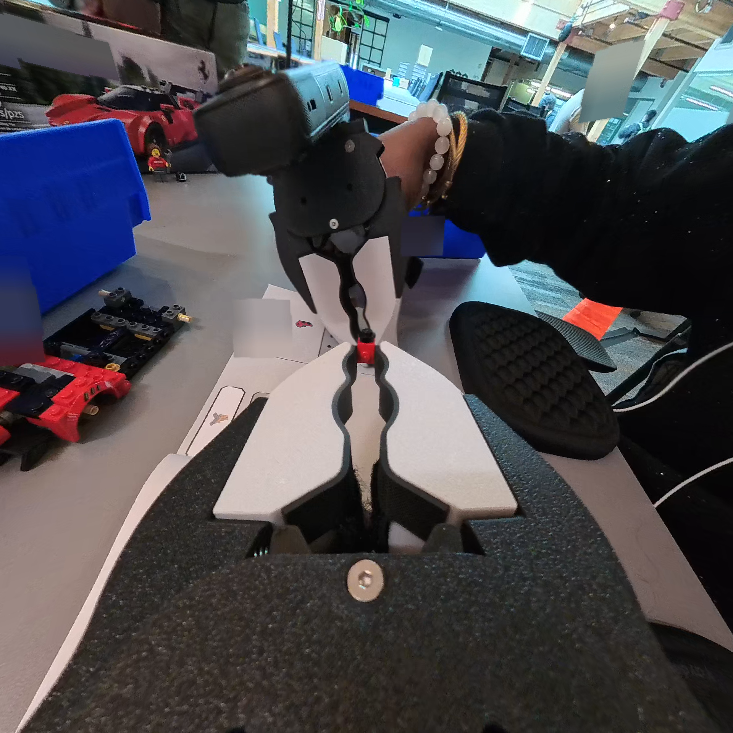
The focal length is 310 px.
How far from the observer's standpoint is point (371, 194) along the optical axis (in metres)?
0.184

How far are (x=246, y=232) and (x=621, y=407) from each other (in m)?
0.433

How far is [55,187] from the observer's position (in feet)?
0.609

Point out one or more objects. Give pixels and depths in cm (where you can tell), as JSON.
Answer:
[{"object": "instruction booklet", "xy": [277, 344]}, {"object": "grey table", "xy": [221, 238], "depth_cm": 35.0}]

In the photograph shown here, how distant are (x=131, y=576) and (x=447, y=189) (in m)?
0.291

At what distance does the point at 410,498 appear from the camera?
68 mm

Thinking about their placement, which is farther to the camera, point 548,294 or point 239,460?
point 548,294

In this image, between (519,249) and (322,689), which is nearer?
(322,689)

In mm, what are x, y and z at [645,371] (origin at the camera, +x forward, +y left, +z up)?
(378, -343, -6)

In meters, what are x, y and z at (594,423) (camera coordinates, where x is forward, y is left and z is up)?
(0.234, -0.173, -0.044)

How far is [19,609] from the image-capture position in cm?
11.3

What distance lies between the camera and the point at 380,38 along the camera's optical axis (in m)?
4.831

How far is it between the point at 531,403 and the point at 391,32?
22.801 feet

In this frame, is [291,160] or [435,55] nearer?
[291,160]

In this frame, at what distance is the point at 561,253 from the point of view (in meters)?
0.292

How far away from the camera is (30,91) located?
32.1 cm

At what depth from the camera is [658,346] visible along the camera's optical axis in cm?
210.1

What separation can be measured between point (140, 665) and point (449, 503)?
5.5cm
